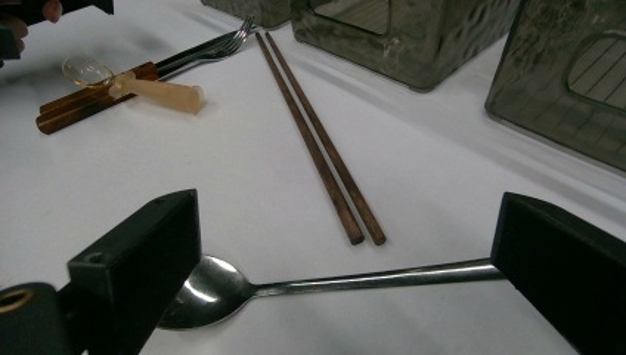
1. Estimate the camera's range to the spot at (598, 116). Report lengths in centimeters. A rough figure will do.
15 cm
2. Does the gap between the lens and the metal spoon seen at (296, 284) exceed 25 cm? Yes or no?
no
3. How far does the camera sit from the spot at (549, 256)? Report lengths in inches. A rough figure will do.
3 in
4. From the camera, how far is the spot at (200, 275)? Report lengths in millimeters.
152 mm
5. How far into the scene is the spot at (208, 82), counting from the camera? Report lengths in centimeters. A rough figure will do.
27 cm
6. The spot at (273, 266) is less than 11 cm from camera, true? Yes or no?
no
